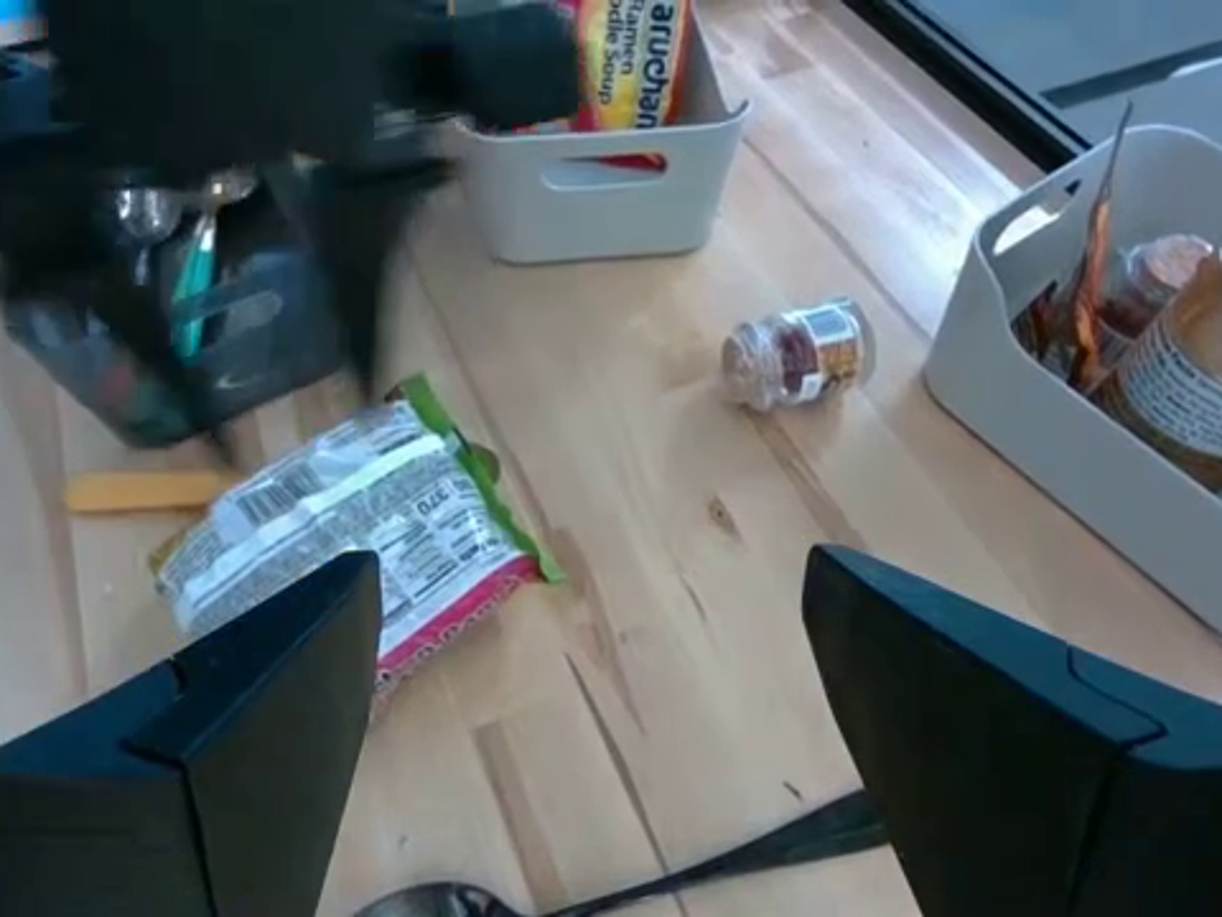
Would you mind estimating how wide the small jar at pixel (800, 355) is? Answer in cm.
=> Approximately 3.8 cm.
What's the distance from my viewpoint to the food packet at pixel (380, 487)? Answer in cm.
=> Approximately 30.5 cm.
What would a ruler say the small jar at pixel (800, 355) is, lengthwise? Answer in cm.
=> Approximately 6.3 cm.
